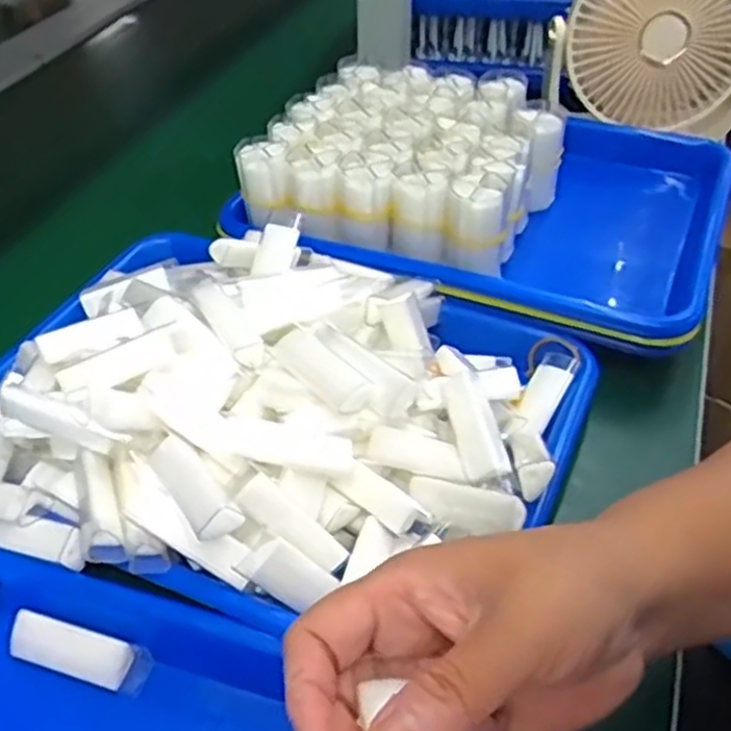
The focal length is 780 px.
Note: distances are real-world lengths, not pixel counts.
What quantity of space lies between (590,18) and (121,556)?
1.747 ft

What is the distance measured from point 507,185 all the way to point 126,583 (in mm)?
321

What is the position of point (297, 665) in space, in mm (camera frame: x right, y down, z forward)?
(-20, 89, 233)

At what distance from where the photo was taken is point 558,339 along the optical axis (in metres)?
0.479

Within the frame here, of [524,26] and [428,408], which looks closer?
[428,408]

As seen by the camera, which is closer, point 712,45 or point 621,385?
point 621,385

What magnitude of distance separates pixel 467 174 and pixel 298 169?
0.110 metres

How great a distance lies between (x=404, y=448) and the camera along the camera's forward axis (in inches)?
15.31

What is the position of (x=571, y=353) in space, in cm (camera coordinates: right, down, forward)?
(11.9, -0.7, 45.8)

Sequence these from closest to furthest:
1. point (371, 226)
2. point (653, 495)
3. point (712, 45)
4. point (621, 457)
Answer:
point (653, 495)
point (621, 457)
point (371, 226)
point (712, 45)

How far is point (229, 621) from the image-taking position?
34.3 cm

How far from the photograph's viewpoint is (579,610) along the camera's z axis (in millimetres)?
229

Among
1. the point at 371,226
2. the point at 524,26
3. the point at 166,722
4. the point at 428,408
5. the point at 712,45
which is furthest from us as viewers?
the point at 524,26

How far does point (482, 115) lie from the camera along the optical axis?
21.97 inches

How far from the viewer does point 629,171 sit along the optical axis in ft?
2.136

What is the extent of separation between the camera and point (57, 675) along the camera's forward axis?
35.1cm

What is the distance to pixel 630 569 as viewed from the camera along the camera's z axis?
10.01 inches

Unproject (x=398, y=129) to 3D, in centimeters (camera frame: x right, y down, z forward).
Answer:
(2.3, -16.5, 54.8)

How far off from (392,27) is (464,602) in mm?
596

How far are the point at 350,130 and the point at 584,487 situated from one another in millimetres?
289

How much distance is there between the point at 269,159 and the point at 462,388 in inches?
8.81

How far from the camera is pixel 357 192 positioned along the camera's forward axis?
50.6 cm
